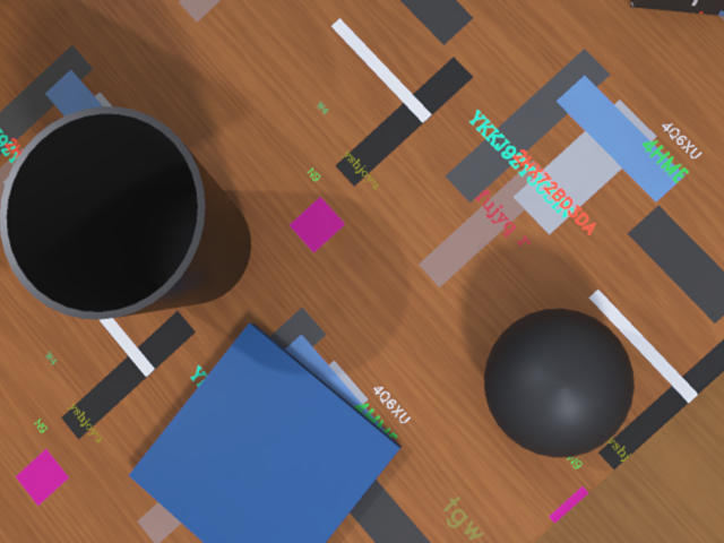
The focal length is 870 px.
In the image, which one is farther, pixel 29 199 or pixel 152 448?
pixel 152 448

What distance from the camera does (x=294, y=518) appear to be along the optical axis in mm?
426

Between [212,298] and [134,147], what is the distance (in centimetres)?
8.6

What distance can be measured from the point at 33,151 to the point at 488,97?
8.57 inches

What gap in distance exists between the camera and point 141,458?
1.449 feet

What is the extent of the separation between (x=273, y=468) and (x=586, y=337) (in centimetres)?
16.9

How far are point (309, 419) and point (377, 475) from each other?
0.142ft

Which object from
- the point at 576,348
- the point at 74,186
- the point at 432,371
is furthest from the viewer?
the point at 432,371

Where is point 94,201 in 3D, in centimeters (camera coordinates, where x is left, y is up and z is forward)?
(12.5, 3.3, 41.3)

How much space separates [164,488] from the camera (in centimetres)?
43.8

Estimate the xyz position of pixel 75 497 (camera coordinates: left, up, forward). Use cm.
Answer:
(14.8, -11.7, 45.4)

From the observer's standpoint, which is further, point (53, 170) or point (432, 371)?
point (432, 371)

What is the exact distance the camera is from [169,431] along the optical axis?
441 millimetres

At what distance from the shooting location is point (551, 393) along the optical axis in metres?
0.356

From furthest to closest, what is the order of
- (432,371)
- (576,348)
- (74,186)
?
(432,371), (74,186), (576,348)

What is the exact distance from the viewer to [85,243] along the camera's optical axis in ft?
1.345

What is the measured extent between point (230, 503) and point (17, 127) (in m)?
0.234

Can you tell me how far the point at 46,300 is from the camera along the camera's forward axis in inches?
13.88

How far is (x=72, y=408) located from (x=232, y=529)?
0.107 metres

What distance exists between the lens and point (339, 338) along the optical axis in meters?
0.440

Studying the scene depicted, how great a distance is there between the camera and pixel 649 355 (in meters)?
0.415

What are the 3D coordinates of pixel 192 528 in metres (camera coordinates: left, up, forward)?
(0.084, -0.127, 0.434)

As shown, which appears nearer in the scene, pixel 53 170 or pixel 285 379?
pixel 53 170
